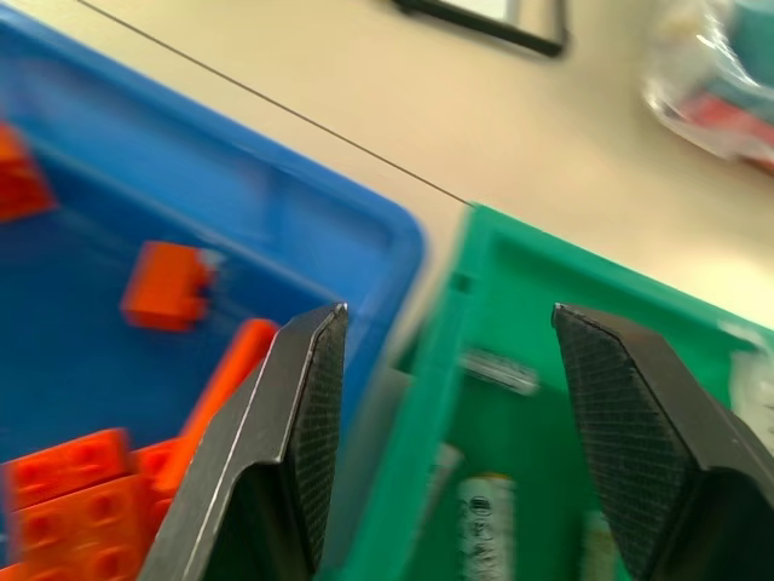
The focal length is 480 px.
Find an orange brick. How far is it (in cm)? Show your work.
Pixel: (76, 465)
Edges: (59, 446), (74, 490)
Apparent span = √((74 - 59)² + (490 - 446)²) = 46 px
True span ≈ 1.4 cm
Depth = focal length · true span / apparent span = 480 · 1.4 / 46 = 14.6 cm
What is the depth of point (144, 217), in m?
0.214
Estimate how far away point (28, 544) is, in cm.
12.9
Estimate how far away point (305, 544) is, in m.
0.064
